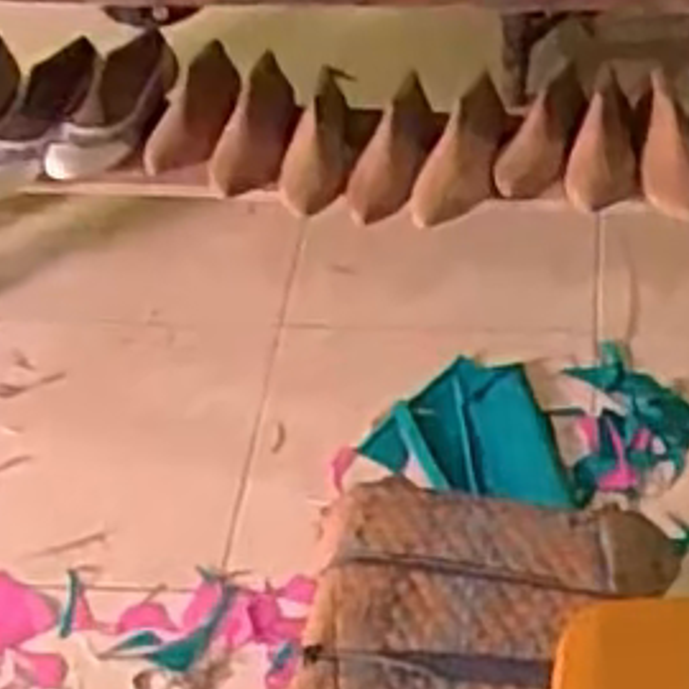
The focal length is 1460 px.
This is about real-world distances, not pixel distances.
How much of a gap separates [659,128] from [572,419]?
1.207ft

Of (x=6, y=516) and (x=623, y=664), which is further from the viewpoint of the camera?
(x=6, y=516)

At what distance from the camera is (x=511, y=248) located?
6.719 ft

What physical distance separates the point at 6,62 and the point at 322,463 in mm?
664

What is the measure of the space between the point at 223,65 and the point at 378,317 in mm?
390

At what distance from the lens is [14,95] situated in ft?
6.26

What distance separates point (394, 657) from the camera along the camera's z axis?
4.021ft

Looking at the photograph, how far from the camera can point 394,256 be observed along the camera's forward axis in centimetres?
205.2

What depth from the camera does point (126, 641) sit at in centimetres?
161.6

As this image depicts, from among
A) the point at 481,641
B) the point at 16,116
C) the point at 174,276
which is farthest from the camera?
the point at 174,276

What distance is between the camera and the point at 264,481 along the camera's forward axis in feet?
5.84

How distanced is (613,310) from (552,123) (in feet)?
1.33

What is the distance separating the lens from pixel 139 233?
208.8 cm

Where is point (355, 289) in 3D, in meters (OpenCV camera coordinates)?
(0.017, -0.075, 2.011)

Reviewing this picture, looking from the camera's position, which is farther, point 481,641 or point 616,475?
point 616,475

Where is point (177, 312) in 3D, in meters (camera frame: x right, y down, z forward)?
(-0.220, -0.043, 1.994)

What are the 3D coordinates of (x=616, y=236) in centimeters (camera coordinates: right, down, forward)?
(37.3, -14.9, 197.6)

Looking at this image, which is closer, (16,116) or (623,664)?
(623,664)

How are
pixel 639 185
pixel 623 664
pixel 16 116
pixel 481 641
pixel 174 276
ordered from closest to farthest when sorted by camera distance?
pixel 623 664 < pixel 481 641 < pixel 639 185 < pixel 16 116 < pixel 174 276

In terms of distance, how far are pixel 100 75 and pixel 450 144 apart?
1.396 ft

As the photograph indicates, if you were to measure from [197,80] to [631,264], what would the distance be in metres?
0.63

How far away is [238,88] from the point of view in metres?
1.89

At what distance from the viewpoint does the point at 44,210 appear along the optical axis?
7.091ft
